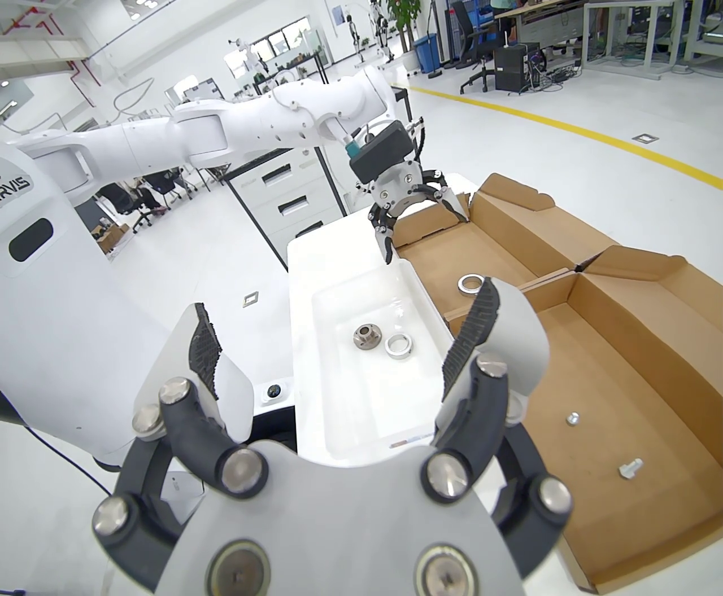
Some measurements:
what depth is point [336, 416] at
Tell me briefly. It's 0.44 m away.
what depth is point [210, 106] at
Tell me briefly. Point [210, 106] sits about 0.41 m away.
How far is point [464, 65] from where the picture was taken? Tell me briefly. Somewhere near 4.26 m.
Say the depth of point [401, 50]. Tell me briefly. About 5.20 m.
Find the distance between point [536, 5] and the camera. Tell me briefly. Maybe 2.59 m.
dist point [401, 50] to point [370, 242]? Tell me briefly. I'd say 6.53 m.
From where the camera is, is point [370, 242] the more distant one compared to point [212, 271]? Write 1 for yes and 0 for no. 0
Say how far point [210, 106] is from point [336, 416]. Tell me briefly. 0.52 m or so.
